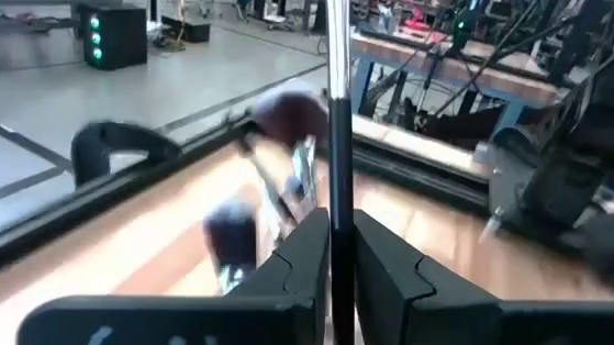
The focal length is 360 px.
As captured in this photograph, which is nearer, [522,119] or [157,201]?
[157,201]

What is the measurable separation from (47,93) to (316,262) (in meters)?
2.918

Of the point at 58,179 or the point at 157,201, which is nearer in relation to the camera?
the point at 157,201

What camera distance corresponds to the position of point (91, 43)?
2.817m

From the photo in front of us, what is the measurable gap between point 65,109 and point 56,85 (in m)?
0.425

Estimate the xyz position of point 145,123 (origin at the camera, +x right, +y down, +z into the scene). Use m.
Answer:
(-1.024, -0.311, 2.258)

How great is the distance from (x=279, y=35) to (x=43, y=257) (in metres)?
4.847

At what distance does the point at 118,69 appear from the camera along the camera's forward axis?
9.631 feet

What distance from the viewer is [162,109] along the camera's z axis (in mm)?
2466

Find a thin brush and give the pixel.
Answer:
[337, 86]

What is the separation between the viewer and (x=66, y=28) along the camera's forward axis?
3.153 metres

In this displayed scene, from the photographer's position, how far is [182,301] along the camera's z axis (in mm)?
36

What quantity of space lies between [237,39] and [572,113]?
14.758 ft

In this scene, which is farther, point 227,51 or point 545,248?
point 227,51

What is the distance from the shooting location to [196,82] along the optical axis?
299.4 centimetres

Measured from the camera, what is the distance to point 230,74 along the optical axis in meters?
3.301

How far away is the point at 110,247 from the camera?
0.261 metres

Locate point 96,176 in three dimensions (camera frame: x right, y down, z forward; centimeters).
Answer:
(-20.2, 0.4, 34.1)
